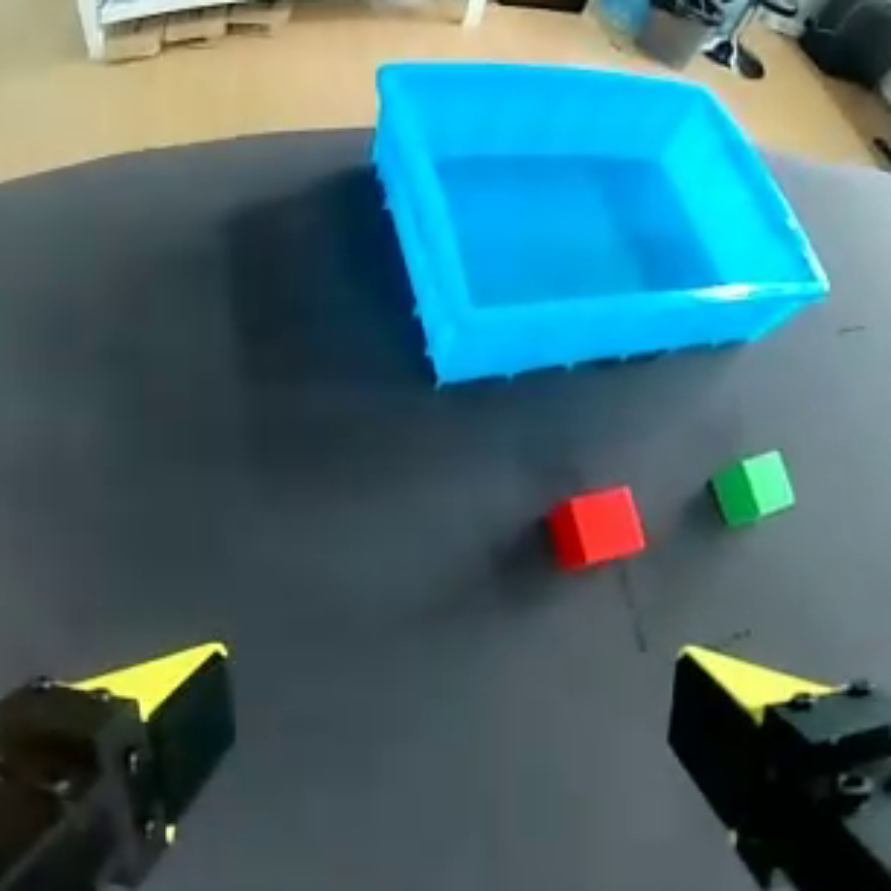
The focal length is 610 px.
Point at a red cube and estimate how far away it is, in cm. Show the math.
Location: (592, 528)
Opposite edges: (554, 540), (638, 516)
Span in pixels = √((638 − 554)² + (540 − 516)²) = 87 px
True span ≈ 4.0 cm
Distance from the camera = focal length × true span ÷ span in pixels = 610 × 4.0 ÷ 87 = 28.0 cm
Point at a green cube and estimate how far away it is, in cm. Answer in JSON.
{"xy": [755, 484], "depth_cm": 28.4}
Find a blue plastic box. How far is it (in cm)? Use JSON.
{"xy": [586, 214], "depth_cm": 35.9}
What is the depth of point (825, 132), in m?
1.82
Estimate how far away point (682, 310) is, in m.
0.27
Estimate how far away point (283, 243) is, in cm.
31.4
